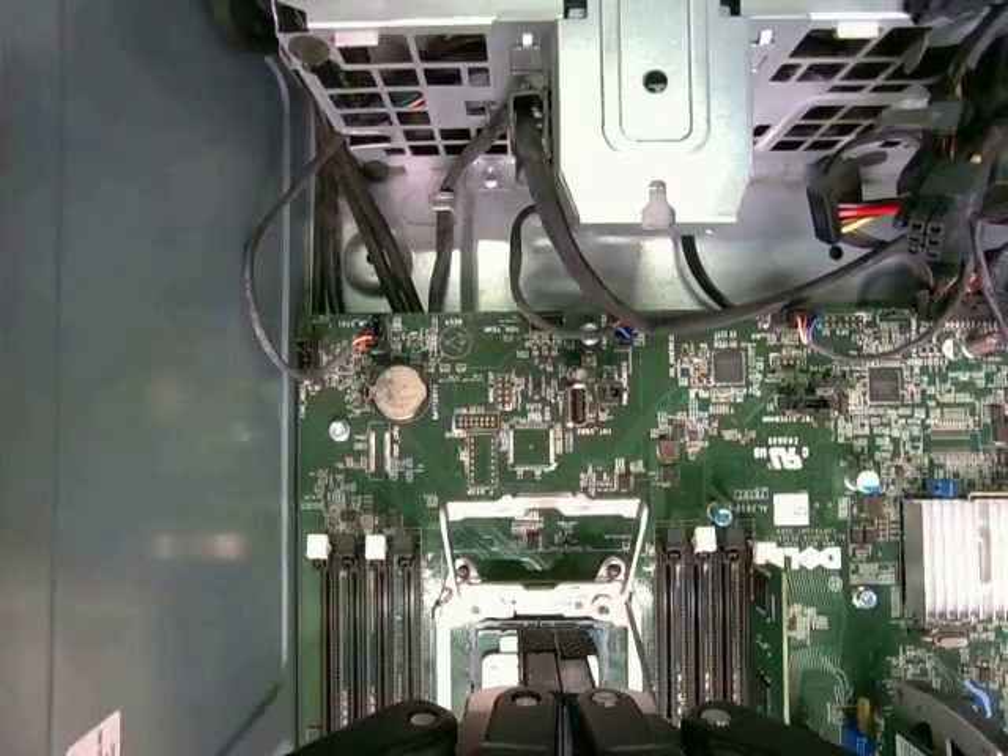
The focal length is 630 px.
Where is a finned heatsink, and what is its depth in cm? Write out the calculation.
Position in the image: (953, 536)
Opposite edges: (956, 500), (956, 619)
Apparent span = 619 - 500 = 119 px
Actual span: about 4.2 cm
Depth = focal length * actual span / apparent span = 630 * 4.2 / 119 = 22.2 cm
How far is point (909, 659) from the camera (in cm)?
22.8
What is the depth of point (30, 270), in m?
0.109
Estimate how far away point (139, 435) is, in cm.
14.3
